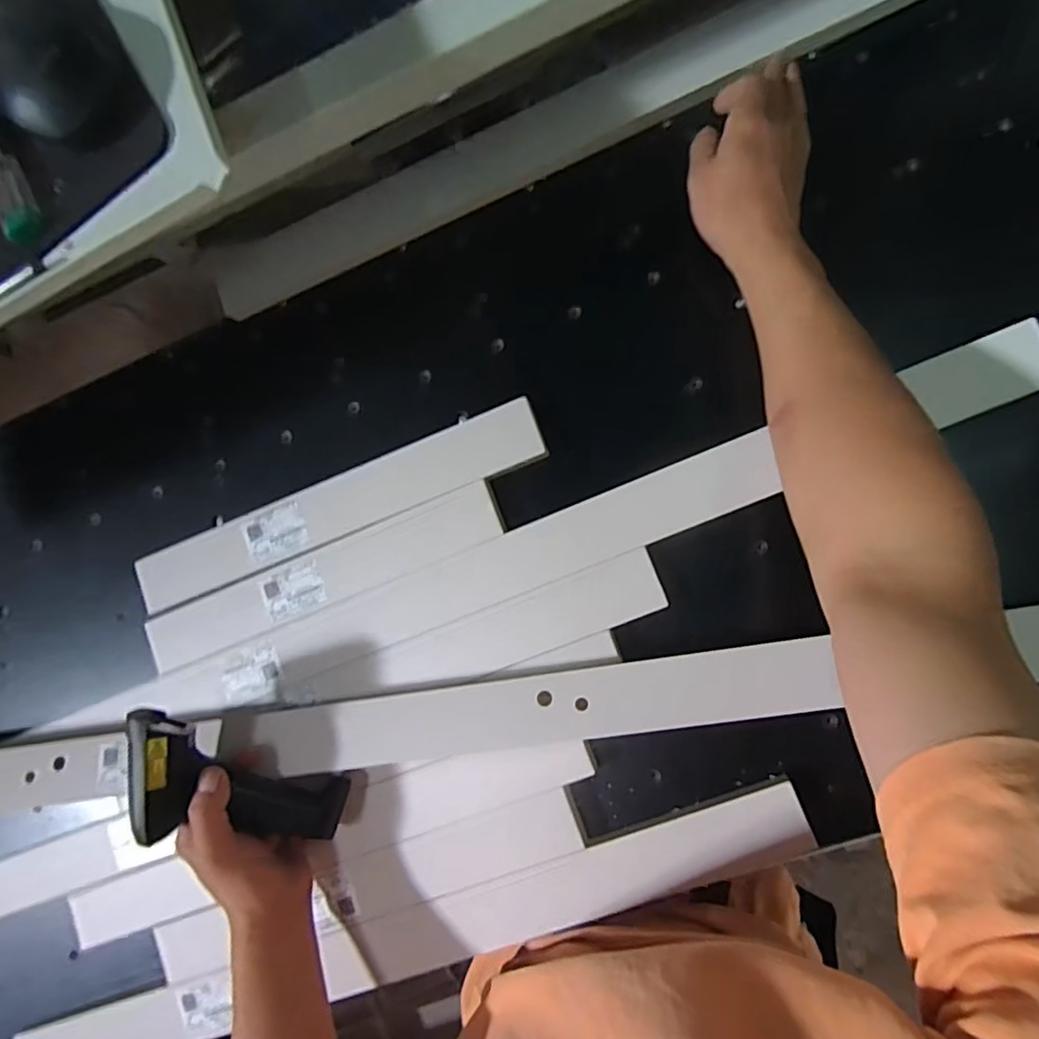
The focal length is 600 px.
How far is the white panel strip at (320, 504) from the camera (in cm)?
52.0
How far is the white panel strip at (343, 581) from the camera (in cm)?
52.0
